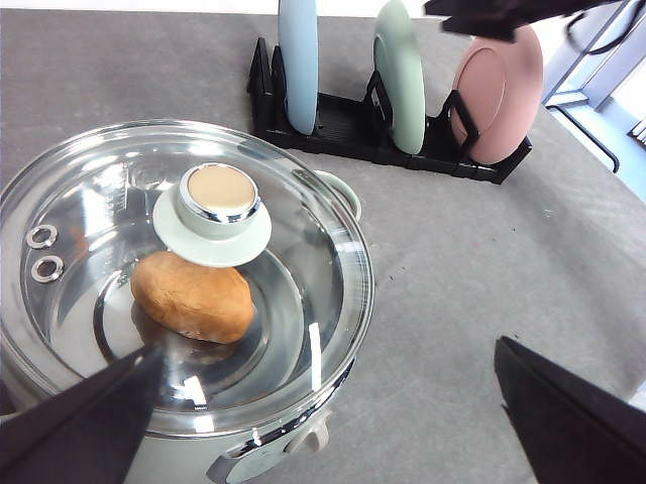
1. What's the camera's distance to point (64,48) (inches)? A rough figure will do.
23
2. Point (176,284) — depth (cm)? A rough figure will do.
32
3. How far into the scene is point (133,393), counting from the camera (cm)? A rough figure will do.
10
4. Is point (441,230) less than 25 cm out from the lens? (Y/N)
N
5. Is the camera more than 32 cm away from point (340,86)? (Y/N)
Y
